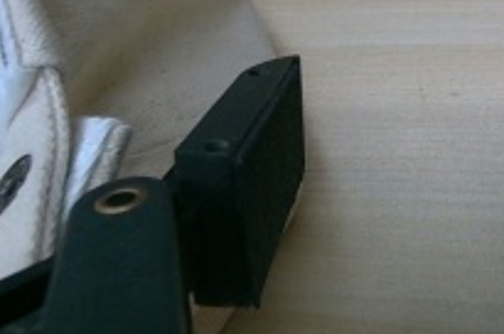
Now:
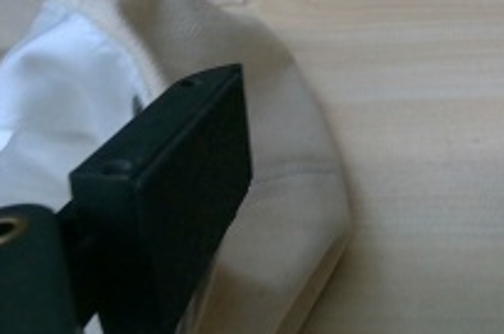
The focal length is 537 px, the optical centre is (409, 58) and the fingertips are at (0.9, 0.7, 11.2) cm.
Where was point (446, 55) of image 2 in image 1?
out of view
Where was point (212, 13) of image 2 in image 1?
out of view
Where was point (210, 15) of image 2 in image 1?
out of view
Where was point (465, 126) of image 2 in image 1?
[443, 77]
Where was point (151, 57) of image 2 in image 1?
out of view
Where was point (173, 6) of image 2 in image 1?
out of view
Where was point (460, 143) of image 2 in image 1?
[436, 97]
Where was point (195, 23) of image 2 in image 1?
out of view
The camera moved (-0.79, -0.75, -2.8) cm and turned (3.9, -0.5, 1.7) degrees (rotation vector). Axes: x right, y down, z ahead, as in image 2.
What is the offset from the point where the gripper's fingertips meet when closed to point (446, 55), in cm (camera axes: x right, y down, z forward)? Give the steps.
Same point in image 1: out of view, so can't triangulate
Estimated depth ≈ 21.0 cm
Right of the camera = (x − centre x) × depth / focal length = (446 − 409) × 21.0 / 537 = 1.4 cm
Down from the camera = (y − centre y) × depth / focal length = (55 − 58) × 21.0 / 537 = -0.1 cm
From the fingertips = (right, down, depth) − fingertips = (1.4, -0.1, 21.0) − (0.9, 0.7, 11.2) = (0.5, -0.8, 9.8) cm
Would the fingertips close on that exact spot? no
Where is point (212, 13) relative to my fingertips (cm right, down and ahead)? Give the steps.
Same point in image 1: out of view, so can't triangulate
Estimated depth ≈ 14.8 cm
Right of the camera = (x − centre x) × depth / focal length = (212 − 409) × 14.8 / 537 = -5.4 cm
Down from the camera = (y − centre y) × depth / focal length = (13 − 58) × 14.8 / 537 = -1.2 cm
From the fingertips = (right, down, depth) − fingertips = (-5.4, -1.2, 14.8) − (0.9, 0.7, 11.2) = (-6.3, -1.9, 3.6) cm
Would the fingertips close on that exact spot? no
